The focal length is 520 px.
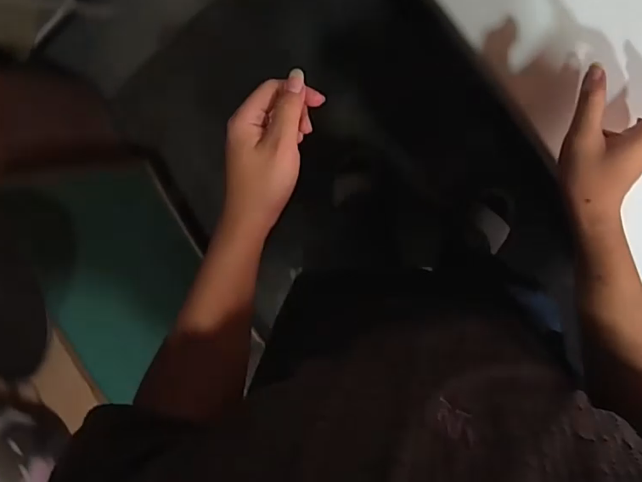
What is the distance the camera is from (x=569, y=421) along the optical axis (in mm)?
260

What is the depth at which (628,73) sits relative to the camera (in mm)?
402

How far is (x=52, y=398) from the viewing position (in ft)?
2.795

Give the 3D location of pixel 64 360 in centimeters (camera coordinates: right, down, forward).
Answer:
(-44.5, 21.6, 80.9)

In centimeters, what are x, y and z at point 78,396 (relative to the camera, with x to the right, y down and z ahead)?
(-42.7, 28.0, 81.7)

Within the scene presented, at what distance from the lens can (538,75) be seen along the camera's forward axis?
1.392 ft

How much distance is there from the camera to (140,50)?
57.06 inches

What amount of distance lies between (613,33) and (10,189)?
3.348 ft

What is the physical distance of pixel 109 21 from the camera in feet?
4.890

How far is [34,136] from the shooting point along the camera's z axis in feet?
3.676

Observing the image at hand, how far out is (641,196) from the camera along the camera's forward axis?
42.3cm

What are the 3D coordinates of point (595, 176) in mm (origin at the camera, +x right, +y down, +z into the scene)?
(204, -44, 350)

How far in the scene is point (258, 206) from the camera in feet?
1.310
